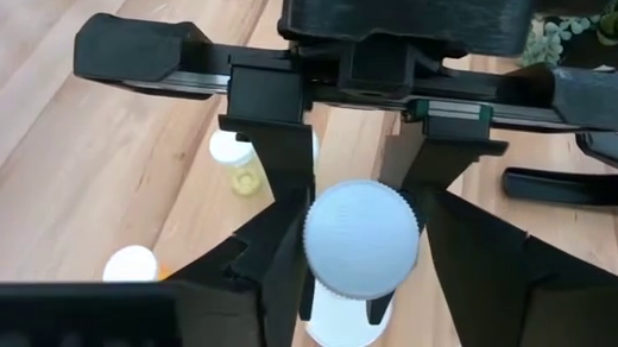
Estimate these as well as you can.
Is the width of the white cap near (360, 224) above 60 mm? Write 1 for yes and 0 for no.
0
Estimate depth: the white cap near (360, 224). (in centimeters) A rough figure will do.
9
